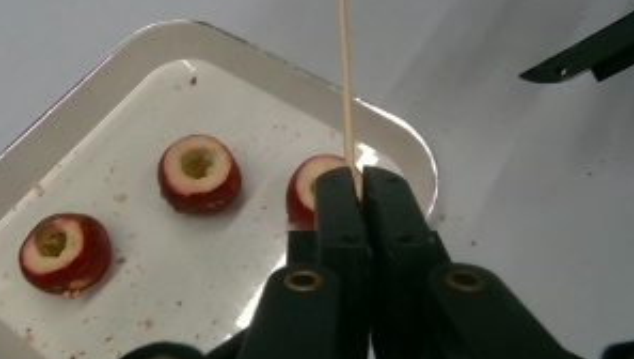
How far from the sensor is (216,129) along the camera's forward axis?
0.20 metres

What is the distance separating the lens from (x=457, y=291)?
6.6 centimetres

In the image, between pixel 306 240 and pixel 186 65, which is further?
pixel 186 65

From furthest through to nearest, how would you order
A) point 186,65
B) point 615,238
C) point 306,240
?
point 186,65
point 615,238
point 306,240

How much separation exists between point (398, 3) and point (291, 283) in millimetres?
206

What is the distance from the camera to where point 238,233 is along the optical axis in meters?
0.18

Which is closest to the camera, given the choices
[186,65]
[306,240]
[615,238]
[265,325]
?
[265,325]

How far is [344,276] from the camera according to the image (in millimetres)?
76

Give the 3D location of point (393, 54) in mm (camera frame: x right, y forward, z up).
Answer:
(37, 224, 60)

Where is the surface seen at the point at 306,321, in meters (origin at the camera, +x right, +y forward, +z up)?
(-0.001, 0.061, -0.019)

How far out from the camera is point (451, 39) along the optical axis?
0.747 feet

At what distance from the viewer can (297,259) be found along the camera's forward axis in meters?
0.08

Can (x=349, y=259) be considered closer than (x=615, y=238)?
Yes

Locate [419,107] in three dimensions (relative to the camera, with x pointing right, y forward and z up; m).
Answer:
(0.046, 0.209, 0.032)

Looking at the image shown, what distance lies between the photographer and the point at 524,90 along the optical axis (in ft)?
0.70

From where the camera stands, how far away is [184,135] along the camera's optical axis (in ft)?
0.65

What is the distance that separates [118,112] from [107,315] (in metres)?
0.09

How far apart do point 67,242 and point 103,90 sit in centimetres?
7.2

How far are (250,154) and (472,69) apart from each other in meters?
0.11

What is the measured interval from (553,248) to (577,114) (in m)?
0.07

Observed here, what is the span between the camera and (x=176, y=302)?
166 millimetres

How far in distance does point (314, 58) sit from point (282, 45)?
0.70 inches

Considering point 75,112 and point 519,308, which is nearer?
point 519,308
